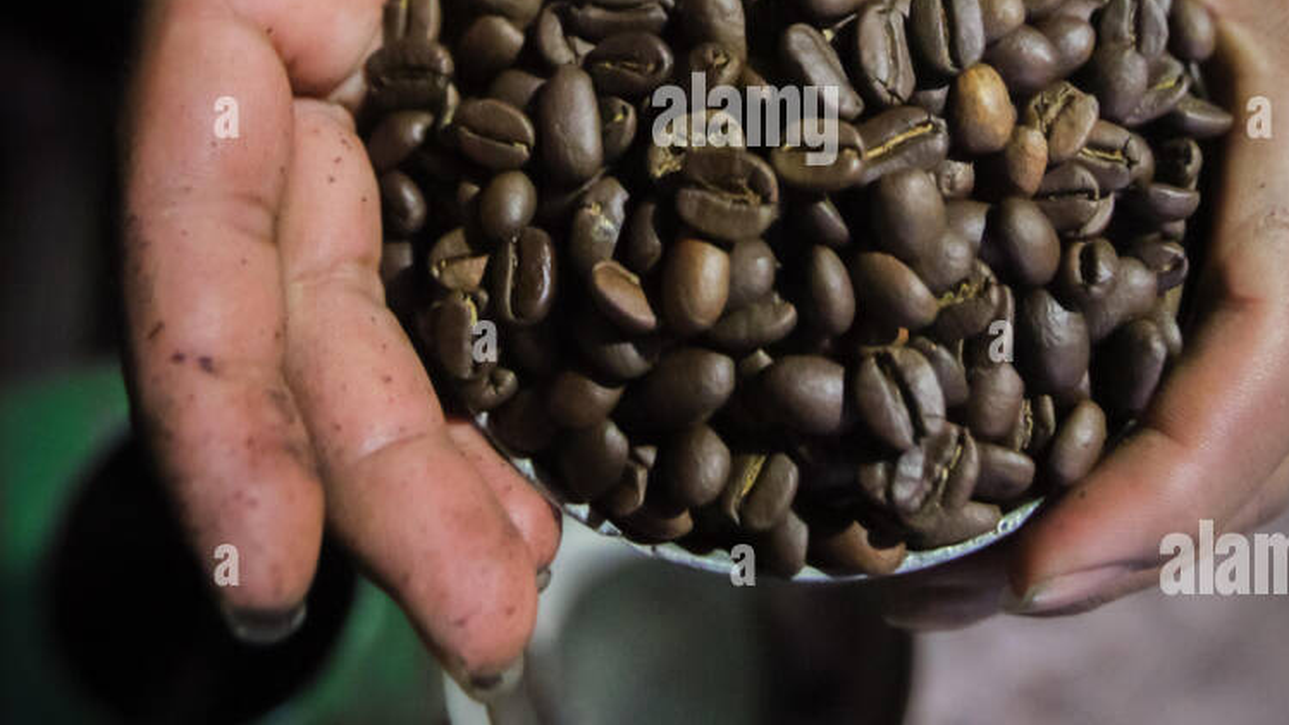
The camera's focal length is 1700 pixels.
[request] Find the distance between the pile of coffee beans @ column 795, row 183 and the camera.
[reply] 9.0 in
